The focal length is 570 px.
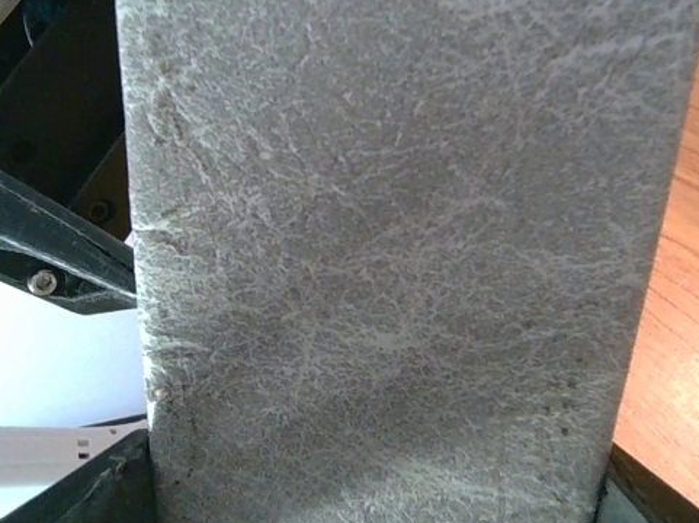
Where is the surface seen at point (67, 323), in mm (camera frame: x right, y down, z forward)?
(-360, 79, 730)

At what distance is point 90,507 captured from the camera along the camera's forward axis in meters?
0.073

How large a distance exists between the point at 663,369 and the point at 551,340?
137 millimetres

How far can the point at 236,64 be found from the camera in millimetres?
68

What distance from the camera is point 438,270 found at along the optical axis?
0.074 metres

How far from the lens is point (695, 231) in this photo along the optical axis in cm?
17.0

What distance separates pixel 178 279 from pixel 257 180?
0.018 m

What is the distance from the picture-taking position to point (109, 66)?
0.151m

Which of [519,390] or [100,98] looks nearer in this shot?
[519,390]

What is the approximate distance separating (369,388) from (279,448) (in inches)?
0.64

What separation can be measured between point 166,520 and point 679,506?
0.071 m

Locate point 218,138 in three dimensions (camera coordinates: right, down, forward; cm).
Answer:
(-1.6, -1.5, 7.1)

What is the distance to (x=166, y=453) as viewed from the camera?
0.274ft

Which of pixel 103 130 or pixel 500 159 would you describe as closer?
pixel 500 159

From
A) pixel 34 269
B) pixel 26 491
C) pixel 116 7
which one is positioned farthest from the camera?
pixel 26 491

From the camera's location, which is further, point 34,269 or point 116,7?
point 34,269

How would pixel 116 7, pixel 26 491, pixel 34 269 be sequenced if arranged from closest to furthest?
pixel 116 7
pixel 34 269
pixel 26 491

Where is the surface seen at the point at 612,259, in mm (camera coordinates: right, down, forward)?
(33, 0, 71)

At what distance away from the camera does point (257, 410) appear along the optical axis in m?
0.081

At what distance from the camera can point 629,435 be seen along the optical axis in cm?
20.2

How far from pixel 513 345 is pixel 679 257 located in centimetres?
13.0

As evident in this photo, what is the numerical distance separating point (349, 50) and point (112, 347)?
79.3 cm

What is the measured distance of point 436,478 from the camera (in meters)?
0.082
